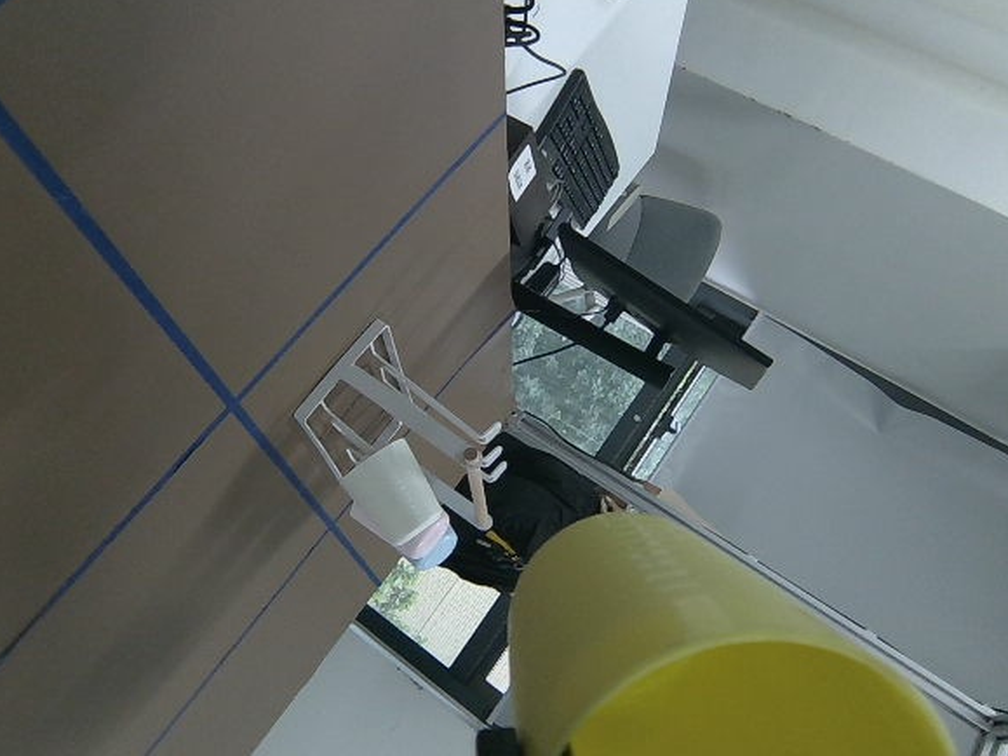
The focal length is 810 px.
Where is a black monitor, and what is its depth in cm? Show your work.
Pixel: (676, 321)
Endpoints: (563, 248), (762, 377)
Span in the image = √((762 − 563)² + (377 − 248)²) = 237 px
Actual span ≈ 31.5 cm
Depth = focal length × actual span / span in the image = 810 × 31.5 / 237 = 107.7 cm
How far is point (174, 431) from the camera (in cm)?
63.2
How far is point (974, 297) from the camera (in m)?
2.320
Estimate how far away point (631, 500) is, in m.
1.418
